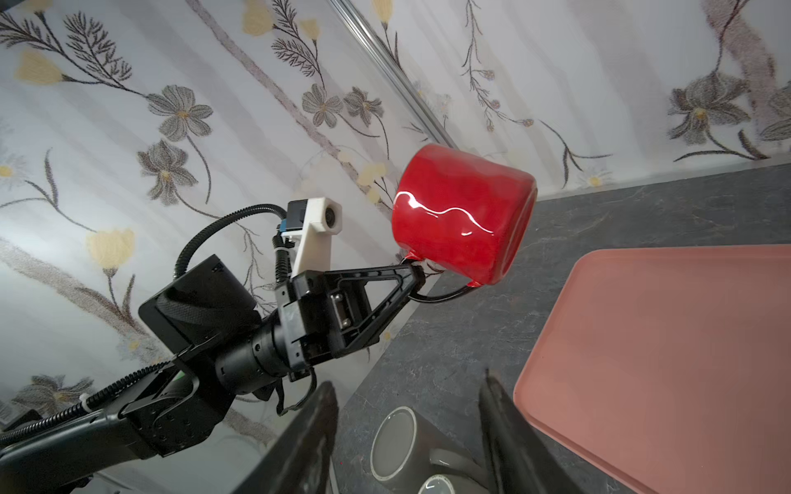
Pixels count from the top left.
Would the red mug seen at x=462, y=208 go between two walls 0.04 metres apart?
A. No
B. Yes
A.
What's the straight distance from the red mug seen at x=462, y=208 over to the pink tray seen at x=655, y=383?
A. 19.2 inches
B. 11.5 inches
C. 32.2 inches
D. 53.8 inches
B.
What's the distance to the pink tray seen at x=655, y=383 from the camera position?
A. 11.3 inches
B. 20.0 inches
A.
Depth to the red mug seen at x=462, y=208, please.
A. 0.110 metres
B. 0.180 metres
B.
